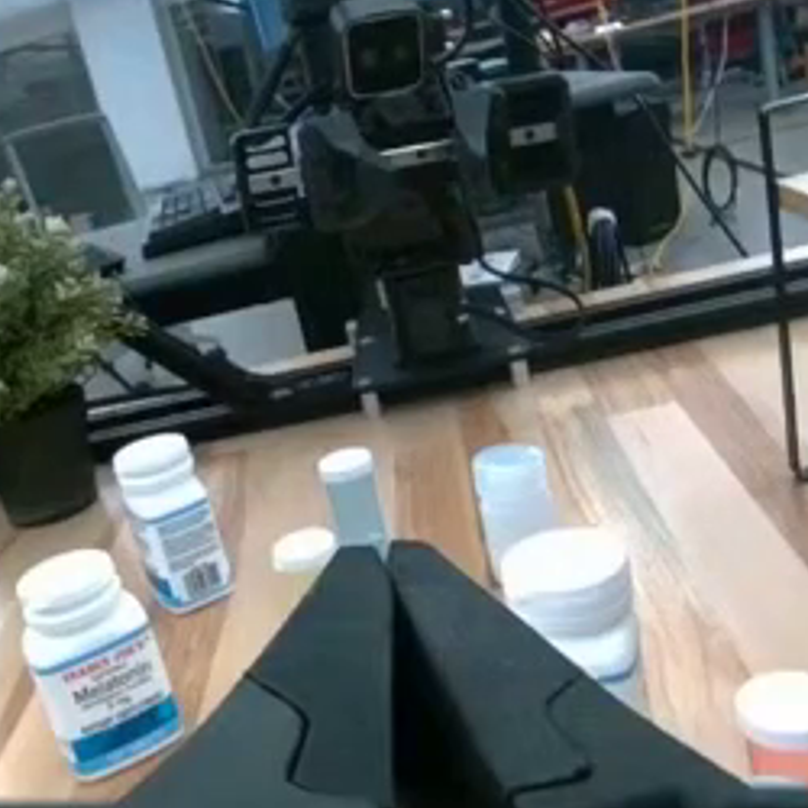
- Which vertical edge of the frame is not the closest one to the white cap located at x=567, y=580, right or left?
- left
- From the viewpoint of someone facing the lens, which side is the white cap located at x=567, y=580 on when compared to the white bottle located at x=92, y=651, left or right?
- left
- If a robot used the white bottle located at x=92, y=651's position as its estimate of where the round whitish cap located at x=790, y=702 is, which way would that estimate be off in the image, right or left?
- left
